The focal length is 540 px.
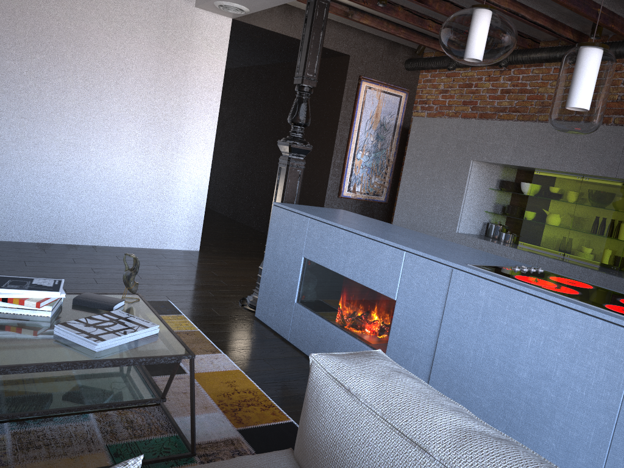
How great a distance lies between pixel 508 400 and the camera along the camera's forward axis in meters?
2.09

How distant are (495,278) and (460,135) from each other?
348 centimetres

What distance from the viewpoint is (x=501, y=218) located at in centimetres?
564

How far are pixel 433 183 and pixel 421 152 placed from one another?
0.40m

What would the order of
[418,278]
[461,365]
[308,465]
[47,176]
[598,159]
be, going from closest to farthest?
[308,465] < [461,365] < [418,278] < [598,159] < [47,176]

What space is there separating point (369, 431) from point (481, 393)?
1112 millimetres

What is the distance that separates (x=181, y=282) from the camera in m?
4.45

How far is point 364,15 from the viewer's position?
550 centimetres

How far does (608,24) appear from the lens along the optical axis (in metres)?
4.32

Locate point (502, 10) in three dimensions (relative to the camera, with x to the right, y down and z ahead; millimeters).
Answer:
(1546, -1842, 4388)

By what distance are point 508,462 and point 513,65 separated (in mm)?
5462

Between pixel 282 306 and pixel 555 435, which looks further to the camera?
pixel 282 306

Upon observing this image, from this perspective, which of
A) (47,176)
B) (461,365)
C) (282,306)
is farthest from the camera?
(47,176)

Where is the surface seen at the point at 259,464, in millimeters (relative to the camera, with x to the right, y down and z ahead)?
(-138, 600, 1428)

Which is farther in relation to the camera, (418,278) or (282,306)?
(282,306)

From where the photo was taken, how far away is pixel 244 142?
849 cm

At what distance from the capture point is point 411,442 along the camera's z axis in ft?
3.83

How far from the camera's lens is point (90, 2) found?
187 inches

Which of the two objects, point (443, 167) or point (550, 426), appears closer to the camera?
point (550, 426)

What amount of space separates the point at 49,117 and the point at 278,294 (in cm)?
281

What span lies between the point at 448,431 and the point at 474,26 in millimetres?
1879

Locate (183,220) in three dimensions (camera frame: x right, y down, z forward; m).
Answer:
(-1.34, -0.17, 5.65)

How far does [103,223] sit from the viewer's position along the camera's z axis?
5219 mm
